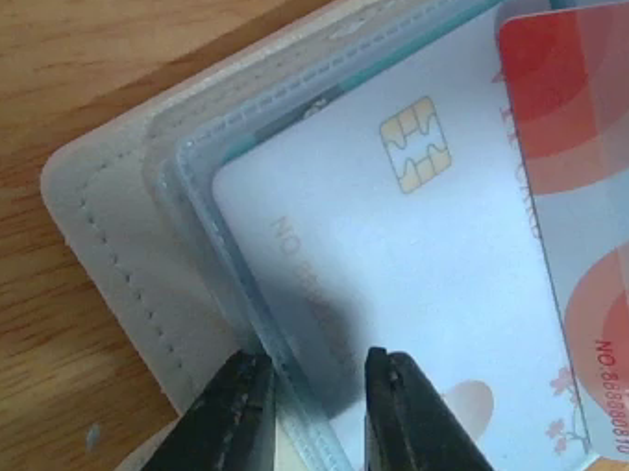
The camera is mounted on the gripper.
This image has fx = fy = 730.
horizontal and vertical end effector correction for the card holder @ <123, 207> (mm): 23 to the left, then 28 up
